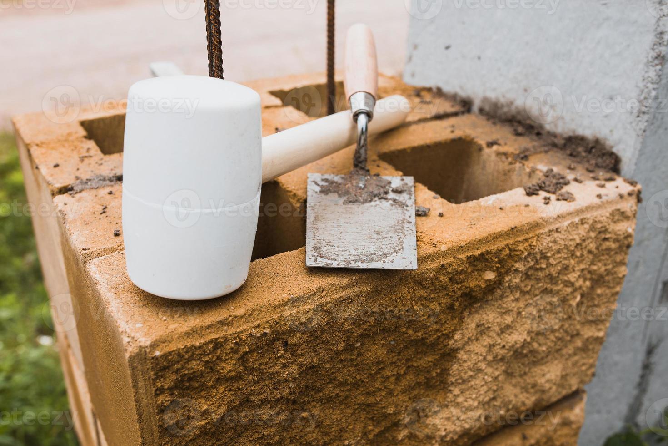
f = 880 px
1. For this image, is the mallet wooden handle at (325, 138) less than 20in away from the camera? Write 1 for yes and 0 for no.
0
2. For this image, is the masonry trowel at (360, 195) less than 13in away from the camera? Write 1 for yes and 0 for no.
0
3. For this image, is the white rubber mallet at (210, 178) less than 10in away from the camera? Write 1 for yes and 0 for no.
0
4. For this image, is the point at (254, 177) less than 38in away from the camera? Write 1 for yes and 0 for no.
1
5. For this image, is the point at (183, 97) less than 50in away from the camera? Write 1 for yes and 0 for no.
1
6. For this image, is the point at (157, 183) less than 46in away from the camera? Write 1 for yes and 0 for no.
1
